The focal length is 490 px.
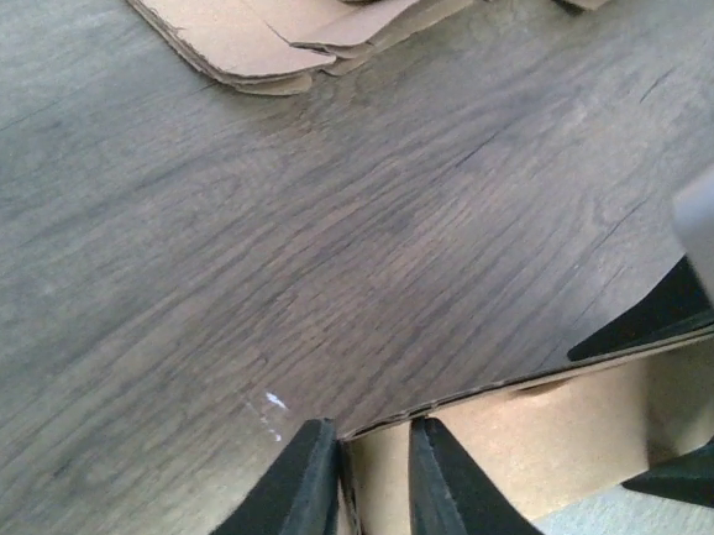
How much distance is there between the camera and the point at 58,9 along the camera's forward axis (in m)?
0.319

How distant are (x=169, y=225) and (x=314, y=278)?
3.32 inches

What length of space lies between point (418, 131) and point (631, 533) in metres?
0.265

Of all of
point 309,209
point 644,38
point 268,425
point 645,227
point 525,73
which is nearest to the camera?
point 268,425

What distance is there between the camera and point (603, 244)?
0.317 meters

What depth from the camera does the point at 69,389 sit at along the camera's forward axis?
0.224 m

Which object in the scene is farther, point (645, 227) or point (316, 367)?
point (645, 227)

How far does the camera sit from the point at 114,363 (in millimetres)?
232

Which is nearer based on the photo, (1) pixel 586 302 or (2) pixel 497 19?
(1) pixel 586 302

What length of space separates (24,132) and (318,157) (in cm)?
16.6

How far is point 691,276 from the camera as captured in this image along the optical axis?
100mm

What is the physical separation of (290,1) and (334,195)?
0.161 m

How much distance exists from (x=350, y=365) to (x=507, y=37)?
11.92 inches

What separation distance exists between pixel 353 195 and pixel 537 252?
0.400 feet

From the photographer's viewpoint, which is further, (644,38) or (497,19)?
(644,38)

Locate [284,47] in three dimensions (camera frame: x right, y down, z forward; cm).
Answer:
(-4.9, -14.9, 32.9)

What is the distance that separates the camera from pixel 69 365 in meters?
0.229

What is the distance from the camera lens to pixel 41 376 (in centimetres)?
22.4

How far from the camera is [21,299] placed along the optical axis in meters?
0.237

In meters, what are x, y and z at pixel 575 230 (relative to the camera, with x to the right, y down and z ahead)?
(0.145, -0.025, 0.318)

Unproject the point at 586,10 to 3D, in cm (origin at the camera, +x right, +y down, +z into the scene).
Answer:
(20.6, -23.1, 42.8)

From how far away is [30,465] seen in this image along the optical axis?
8.22 inches

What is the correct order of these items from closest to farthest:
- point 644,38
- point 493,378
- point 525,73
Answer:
1. point 493,378
2. point 525,73
3. point 644,38
